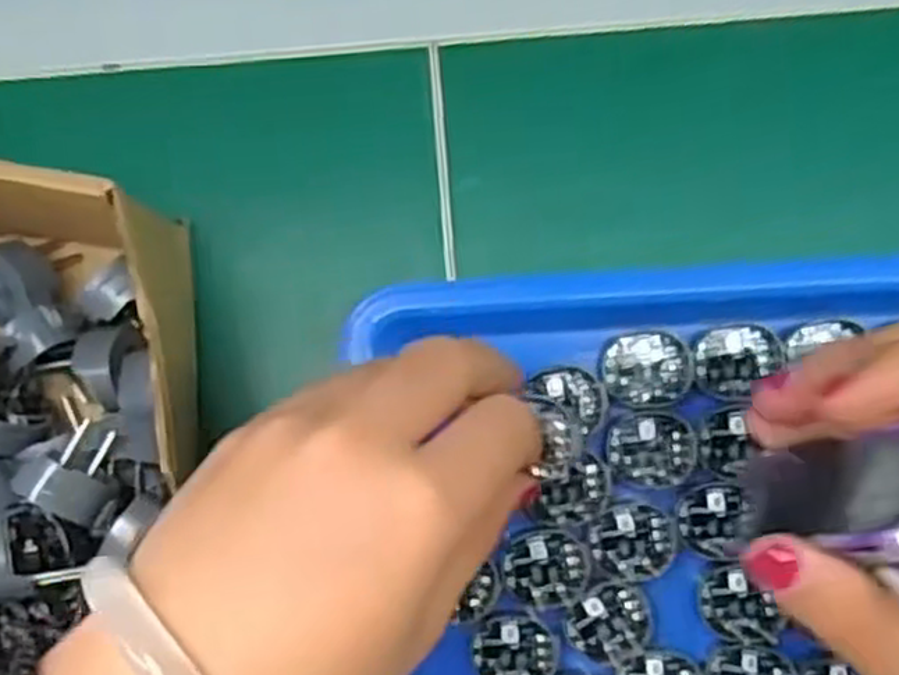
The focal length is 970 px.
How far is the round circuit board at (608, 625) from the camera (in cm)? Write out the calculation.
Edge pixels: (563, 625), (653, 625)
Real size: about 2.9 cm
Size in pixels = 653 - 563 = 90 px
Depth = focal length * real size / size in pixels = 970 * 2.9 / 90 = 31.3 cm
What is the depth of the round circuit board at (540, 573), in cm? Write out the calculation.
Edge pixels: (500, 568), (590, 568)
Real size: about 2.9 cm
Size in pixels = 590 - 500 = 90 px
Depth = focal length * real size / size in pixels = 970 * 2.9 / 90 = 31.3 cm
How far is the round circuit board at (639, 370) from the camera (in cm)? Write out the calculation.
Edge pixels: (599, 371), (692, 371)
Real size: about 3.0 cm
Size in pixels = 692 - 599 = 93 px
Depth = focal length * real size / size in pixels = 970 * 3.0 / 93 = 31.3 cm
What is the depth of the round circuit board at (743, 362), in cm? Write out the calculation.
Edge pixels: (693, 362), (783, 362)
Real size: about 2.9 cm
Size in pixels = 783 - 693 = 90 px
Depth = focal length * real size / size in pixels = 970 * 2.9 / 90 = 31.3 cm
